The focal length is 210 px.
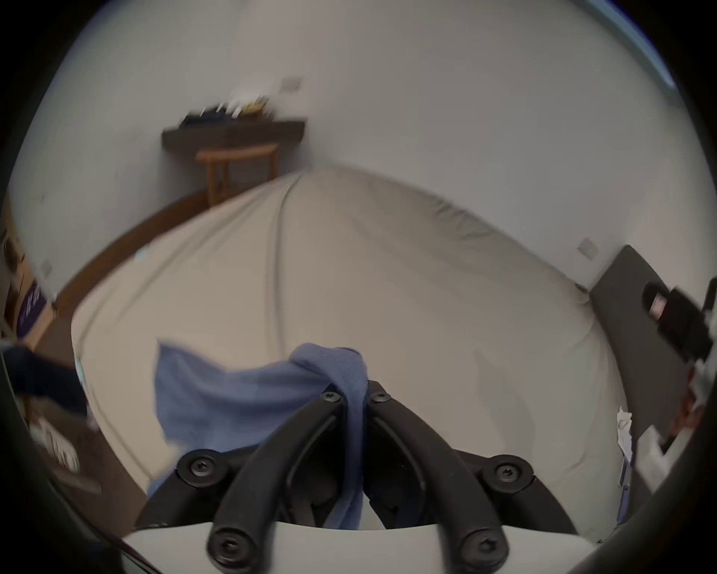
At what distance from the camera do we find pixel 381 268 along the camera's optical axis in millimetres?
548

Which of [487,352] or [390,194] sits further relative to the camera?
[390,194]

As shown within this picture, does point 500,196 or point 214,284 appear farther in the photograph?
point 500,196

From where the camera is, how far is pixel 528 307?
1.922 feet

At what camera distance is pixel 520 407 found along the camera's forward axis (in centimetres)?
32.8

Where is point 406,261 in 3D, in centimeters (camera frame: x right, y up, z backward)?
(13.5, 7.4, -59.0)

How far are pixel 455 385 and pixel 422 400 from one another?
80 mm

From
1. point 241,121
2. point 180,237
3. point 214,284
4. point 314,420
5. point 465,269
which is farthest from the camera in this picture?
point 241,121

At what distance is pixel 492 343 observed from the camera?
443 millimetres

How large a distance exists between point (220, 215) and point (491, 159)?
4.143ft

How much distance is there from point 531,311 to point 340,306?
2.131 feet

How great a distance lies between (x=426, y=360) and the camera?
385mm

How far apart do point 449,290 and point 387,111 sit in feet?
3.416

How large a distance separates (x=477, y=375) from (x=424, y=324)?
0.536 ft

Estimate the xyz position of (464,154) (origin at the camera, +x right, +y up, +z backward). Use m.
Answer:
(0.562, 0.709, -0.895)

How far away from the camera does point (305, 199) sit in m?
0.743

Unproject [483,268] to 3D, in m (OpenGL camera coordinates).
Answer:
(0.448, 0.070, -0.680)

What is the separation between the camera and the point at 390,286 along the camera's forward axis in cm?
50.6

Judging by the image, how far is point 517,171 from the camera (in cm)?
81.4

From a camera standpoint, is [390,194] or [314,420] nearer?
[314,420]

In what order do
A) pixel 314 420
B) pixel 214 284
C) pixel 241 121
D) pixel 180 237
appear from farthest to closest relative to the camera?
1. pixel 241 121
2. pixel 180 237
3. pixel 214 284
4. pixel 314 420

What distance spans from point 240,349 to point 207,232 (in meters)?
0.404

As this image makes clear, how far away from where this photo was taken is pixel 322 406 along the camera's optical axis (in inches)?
3.17
